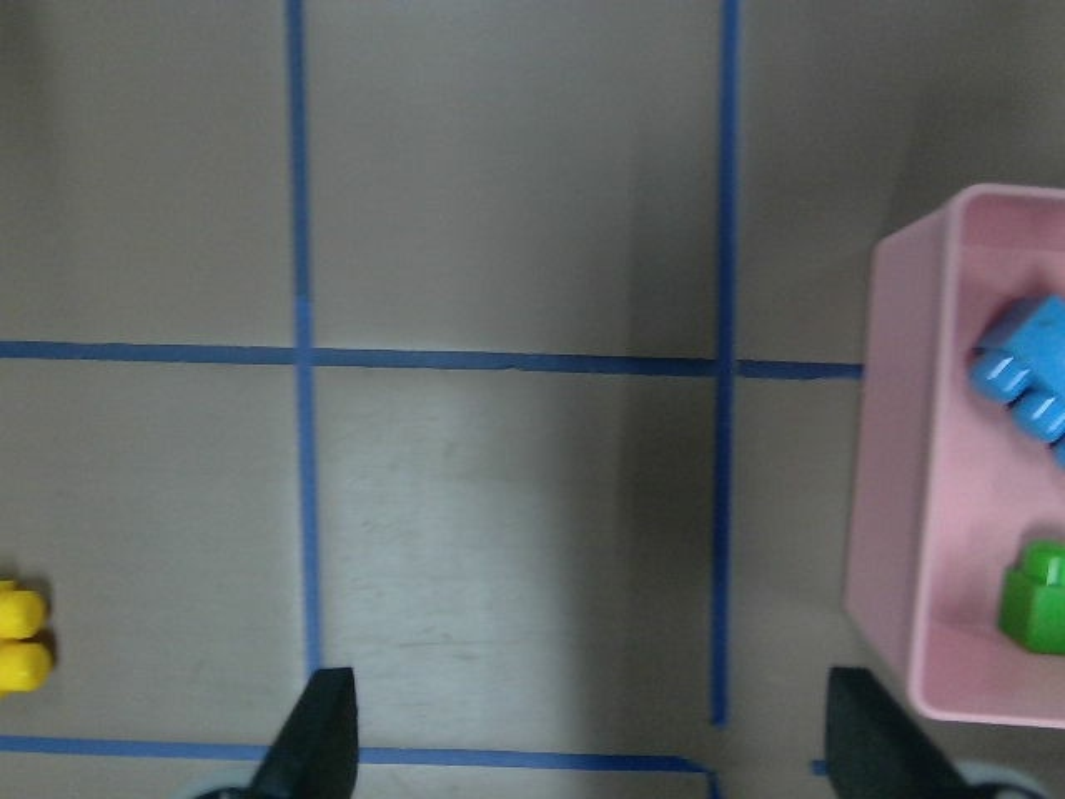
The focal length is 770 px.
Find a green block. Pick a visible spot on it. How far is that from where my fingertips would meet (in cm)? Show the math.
Where the fingertips would meet: pixel (596, 679), depth ≈ 16.0 cm
Green block: pixel (1034, 590), depth ≈ 41.9 cm
Ahead = object depth − fingertip depth = 41.9 − 16.0 = 25.9 cm
Right of the fingertips ≈ 25.9 cm
Down from the fingertips ≈ 4.5 cm
Straight-line distance = √(ahead² + right² + down²) = √(25.9² + 25.9² + 4.5²) = 36.9 cm
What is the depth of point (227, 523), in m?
0.454
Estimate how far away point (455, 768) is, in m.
0.465
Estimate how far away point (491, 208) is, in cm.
43.7
